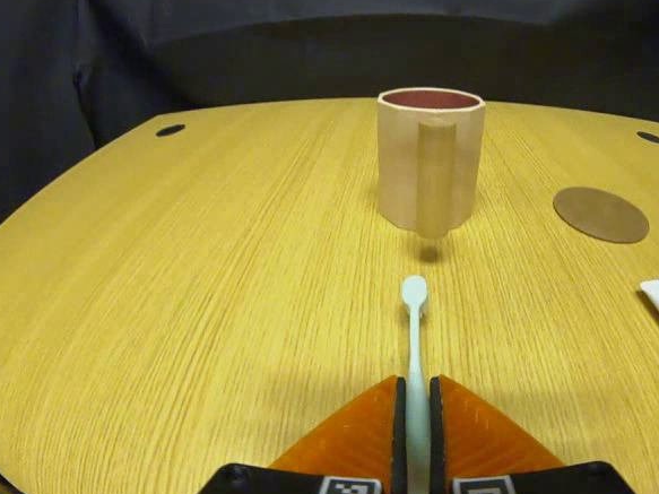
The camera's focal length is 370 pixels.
Operator: Give a pixel on the wooden desktop, and its distance along the optical axis in cm. If it isn't there, say "missing".
Robot: column 155, row 296, 22.8 cm
Operator: Which is closer to the camera if you compare point column 471, row 217 and point column 462, row 23?
Robot: Point column 471, row 217.
Operator: Work out how far point column 197, row 249 is from point column 239, row 7.
Robot: 54.2 cm.
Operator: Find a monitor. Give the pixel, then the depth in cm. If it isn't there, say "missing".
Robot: missing
Operator: In the actual world, the beige cup at column 430, row 158 is how far from point column 254, row 395? If it isn't there, say "missing".
Robot: 16.8 cm.
